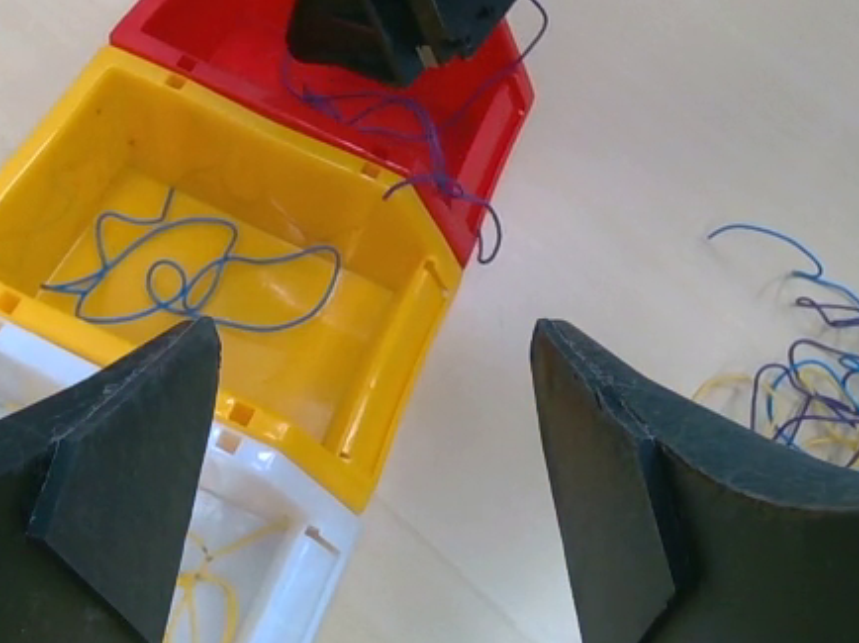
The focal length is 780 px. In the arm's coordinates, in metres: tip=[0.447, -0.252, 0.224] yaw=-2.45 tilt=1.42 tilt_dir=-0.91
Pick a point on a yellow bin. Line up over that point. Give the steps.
Yellow bin: pixel (135, 139)
Spot straight below the gripper: (304, 501)
Gap right in the picture ≈ -0.085 m
Gap up in the picture ≈ 0.157 m
Picture right, in the arm's axes = (cos(yaw), sin(yaw)) = (cos(-2.45), sin(-2.45)) = (-0.770, -0.638)
Picture up, in the arm's axes = (-sin(yaw), cos(yaw)) = (0.638, -0.770)
Move = gap right × picture right + gap up × picture up = -0.085 × (-0.770, -0.638) + 0.157 × (0.638, -0.770) = (0.166, -0.067) m
Goal = tip + move = (0.447, -0.252) + (0.166, -0.067) = (0.613, -0.319) m
Length of the move = √(0.166² + (-0.067)²) = 0.179 m
Lined up before the move (within 0.02 m)? 0.179 ≥ 0.02, so no
